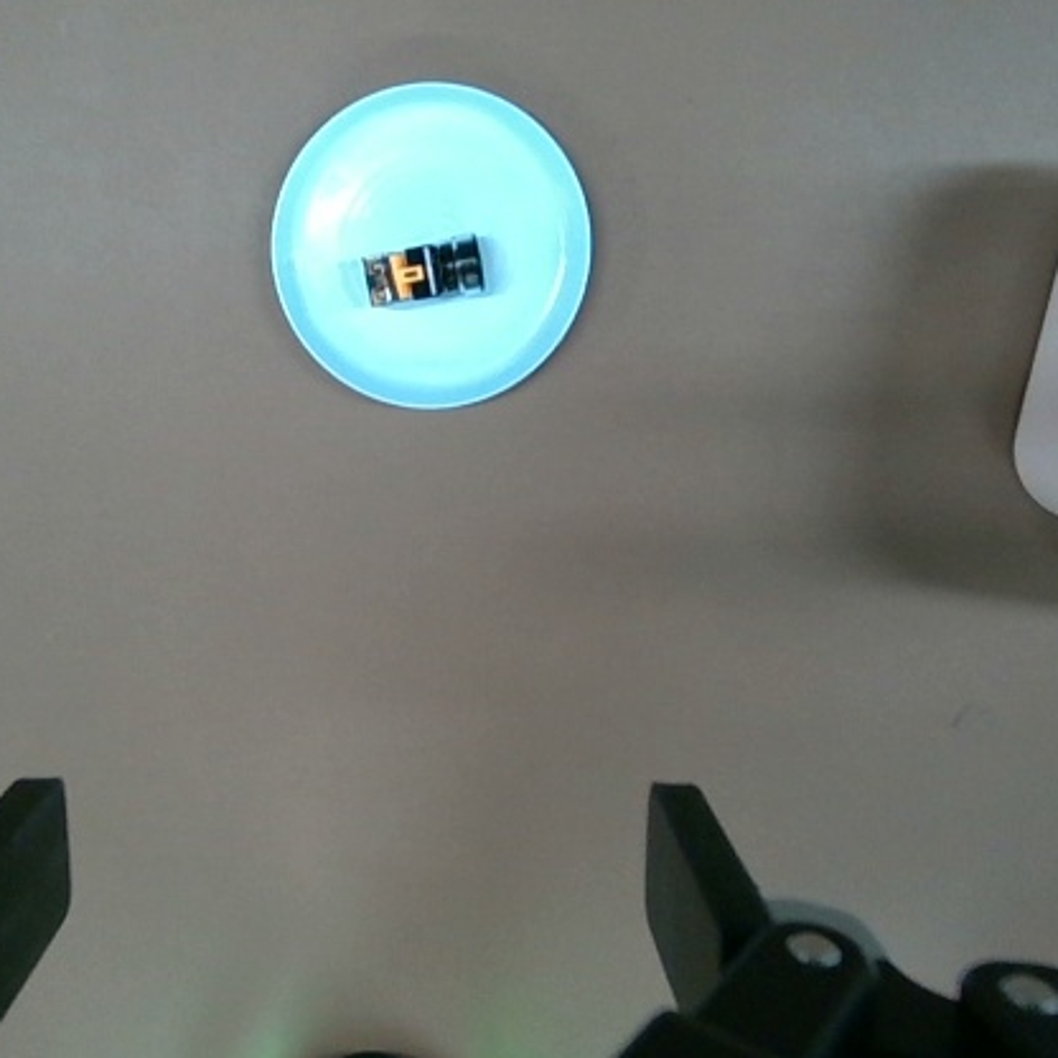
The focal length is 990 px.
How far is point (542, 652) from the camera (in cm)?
63.2
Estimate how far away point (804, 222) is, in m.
0.57
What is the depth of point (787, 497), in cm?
60.6
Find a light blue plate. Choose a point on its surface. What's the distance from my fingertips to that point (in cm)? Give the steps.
Where the fingertips would meet: pixel (358, 836), depth ~ 16.4 cm
Light blue plate: pixel (425, 161), depth ~ 57.1 cm
Ahead = object depth - fingertip depth = 57.1 - 16.4 = 40.7 cm
Right of the fingertips ~ 1.4 cm
Down from the fingertips ~ -23.7 cm
Distance = sqrt(ahead**2 + right**2 + down**2) = sqrt(40.7**2 + 1.4**2 + (-23.7)**2) = 47.1 cm
